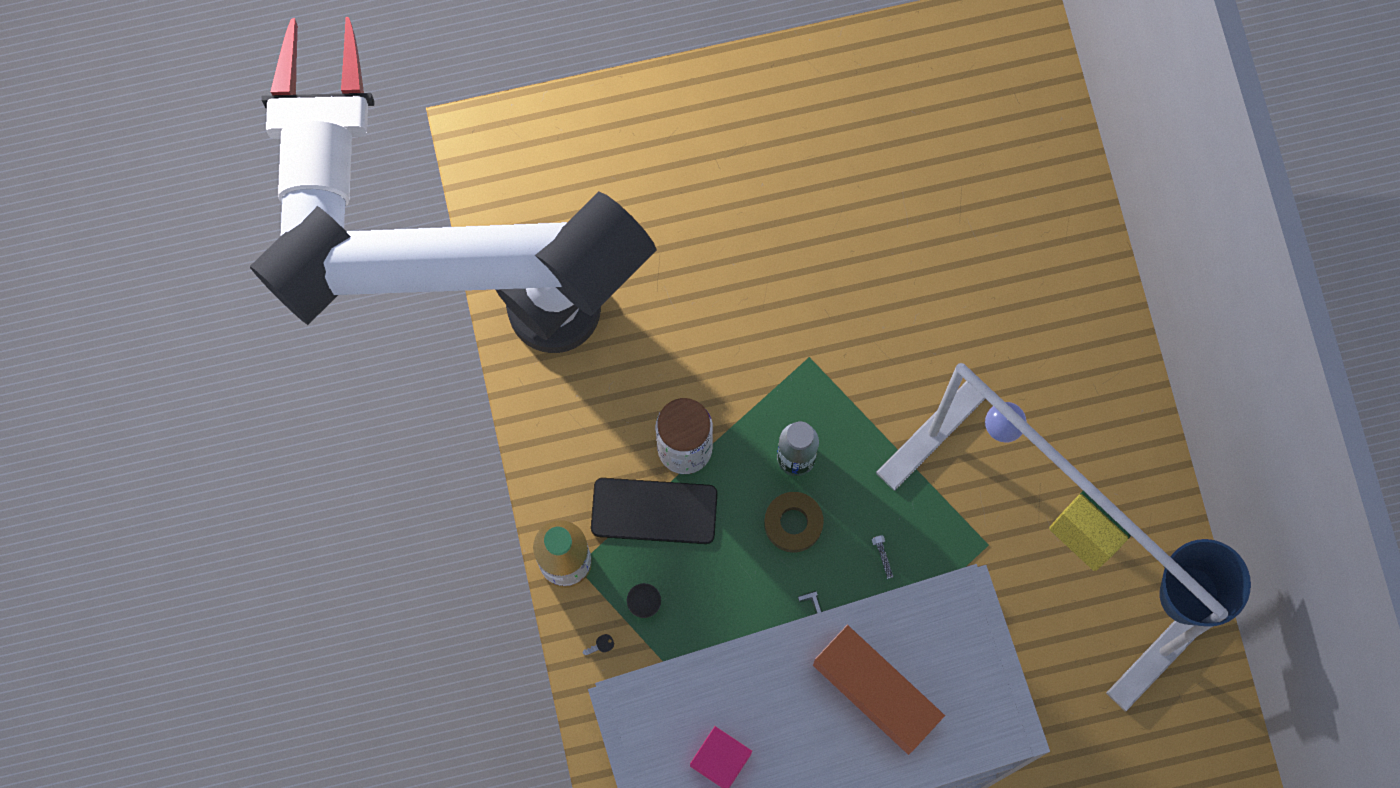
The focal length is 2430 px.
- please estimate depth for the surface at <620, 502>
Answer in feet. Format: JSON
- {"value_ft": 9.2}
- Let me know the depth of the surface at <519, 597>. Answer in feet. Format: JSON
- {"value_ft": 12.2}
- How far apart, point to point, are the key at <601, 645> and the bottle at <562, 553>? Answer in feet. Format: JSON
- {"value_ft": 0.6}
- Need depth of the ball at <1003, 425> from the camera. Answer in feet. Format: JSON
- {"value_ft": 8.3}
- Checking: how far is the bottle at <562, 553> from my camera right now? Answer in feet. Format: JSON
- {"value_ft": 8.7}
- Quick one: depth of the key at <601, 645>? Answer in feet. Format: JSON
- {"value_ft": 9.1}
